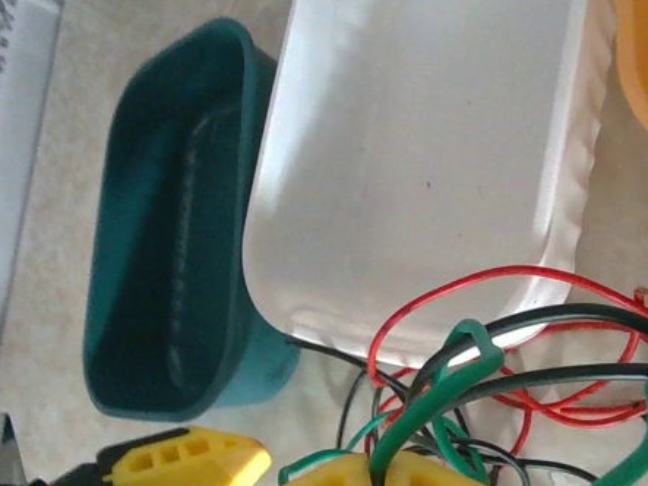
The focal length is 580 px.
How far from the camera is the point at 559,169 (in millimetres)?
195

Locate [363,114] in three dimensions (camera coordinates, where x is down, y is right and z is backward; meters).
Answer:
(-0.076, 0.024, -0.346)

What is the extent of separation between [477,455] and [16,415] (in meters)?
0.547

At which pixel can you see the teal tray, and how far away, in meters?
(182, 248), 0.461 meters

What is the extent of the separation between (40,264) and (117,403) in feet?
1.158

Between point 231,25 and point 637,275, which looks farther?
point 231,25

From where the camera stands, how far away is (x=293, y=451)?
0.339 meters

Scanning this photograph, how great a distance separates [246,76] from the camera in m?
0.337

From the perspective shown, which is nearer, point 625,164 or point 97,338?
point 625,164

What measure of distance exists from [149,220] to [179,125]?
8.1cm

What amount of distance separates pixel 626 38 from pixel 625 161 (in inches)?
2.81

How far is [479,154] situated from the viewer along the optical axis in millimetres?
289

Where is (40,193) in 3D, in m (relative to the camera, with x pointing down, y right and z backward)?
(-0.057, -0.331, -0.702)

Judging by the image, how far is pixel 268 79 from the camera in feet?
1.153

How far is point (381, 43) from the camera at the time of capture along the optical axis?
0.347m

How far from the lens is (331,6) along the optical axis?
327mm

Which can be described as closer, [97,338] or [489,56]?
[489,56]

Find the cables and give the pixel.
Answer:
(455, 382)

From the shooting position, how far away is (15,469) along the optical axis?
0.204 m
